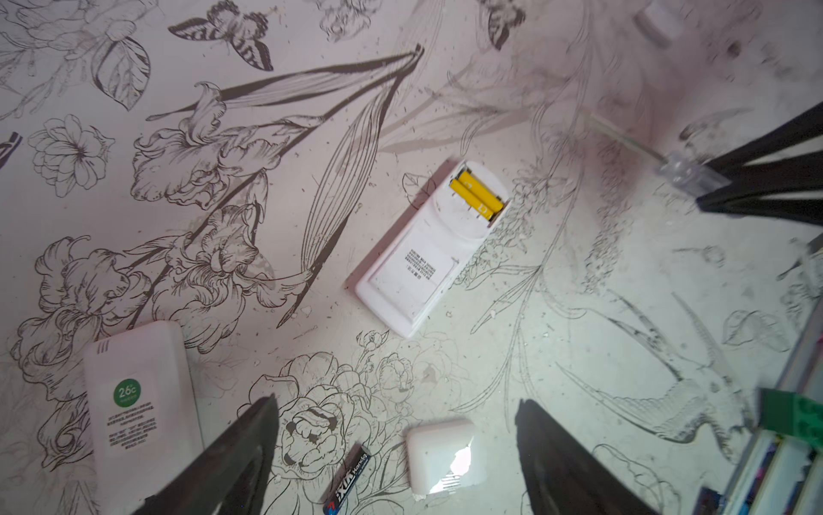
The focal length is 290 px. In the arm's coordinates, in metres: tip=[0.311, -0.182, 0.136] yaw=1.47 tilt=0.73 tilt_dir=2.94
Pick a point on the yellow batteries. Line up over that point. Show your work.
Yellow batteries: pixel (479, 193)
Going straight down, the gripper lands at: (377, 371)
Gap right in the image: about 0.084 m
Gap up in the image: about 0.132 m
Image right, in the arm's axes = (cos(yaw), sin(yaw)) = (cos(1.47), sin(1.47)) = (0.101, 0.995)
Image up, in the arm's axes = (-sin(yaw), cos(yaw)) = (-0.995, 0.101)
Move = gap right * image right + gap up * image up = 0.084 * (0.101, 0.995) + 0.132 * (-0.995, 0.101) = (-0.123, 0.097) m
New position = tip + move = (0.311, -0.182) + (-0.123, 0.097) = (0.188, -0.085) m
Distance to move = sqrt((-0.123)^2 + 0.097^2) = 0.157 m
Lined up already (within 0.02 m)? 0.157 >= 0.02, so no
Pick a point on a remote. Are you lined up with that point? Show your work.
Remote: pixel (419, 267)
Going straight down, the gripper lands at: (377, 371)
Gap right in the image: about 0.031 m
Gap up in the image: about 0.071 m
Image right, in the arm's axes = (cos(yaw), sin(yaw)) = (cos(1.47), sin(1.47)) = (0.101, 0.995)
Image up, in the arm's axes = (-sin(yaw), cos(yaw)) = (-0.995, 0.101)
Move = gap right * image right + gap up * image up = 0.031 * (0.101, 0.995) + 0.071 * (-0.995, 0.101) = (-0.068, 0.038) m
New position = tip + move = (0.311, -0.182) + (-0.068, 0.038) = (0.243, -0.144) m
Distance to move = sqrt((-0.068)^2 + 0.038^2) = 0.078 m
Lined up (within 0.02 m)? 0.078 >= 0.02, so no
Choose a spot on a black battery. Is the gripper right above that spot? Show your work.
Black battery: pixel (352, 477)
Going straight down, the gripper lands at: (377, 371)
Gap right in the image: about -0.016 m
Gap up in the image: about -0.060 m
Image right, in the arm's axes = (cos(yaw), sin(yaw)) = (cos(1.47), sin(1.47)) = (0.101, 0.995)
Image up, in the arm's axes = (-sin(yaw), cos(yaw)) = (-0.995, 0.101)
Move = gap right * image right + gap up * image up = -0.016 * (0.101, 0.995) + (-0.060) * (-0.995, 0.101) = (0.058, -0.022) m
New position = tip + move = (0.311, -0.182) + (0.058, -0.022) = (0.369, -0.204) m
Distance to move = sqrt(0.058^2 + (-0.022)^2) = 0.062 m
Lined up (within 0.02 m)? 0.062 >= 0.02, so no
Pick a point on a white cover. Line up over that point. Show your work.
White cover: pixel (440, 455)
Going straight down, the gripper lands at: (377, 371)
Gap right in the image: about 0.044 m
Gap up in the image: about -0.050 m
Image right, in the arm's axes = (cos(yaw), sin(yaw)) = (cos(1.47), sin(1.47)) = (0.101, 0.995)
Image up, in the arm's axes = (-sin(yaw), cos(yaw)) = (-0.995, 0.101)
Move = gap right * image right + gap up * image up = 0.044 * (0.101, 0.995) + (-0.050) * (-0.995, 0.101) = (0.054, 0.039) m
New position = tip + move = (0.311, -0.182) + (0.054, 0.039) = (0.365, -0.143) m
Distance to move = sqrt(0.054^2 + 0.039^2) = 0.067 m
Lined up already (within 0.02 m)? 0.067 >= 0.02, so no
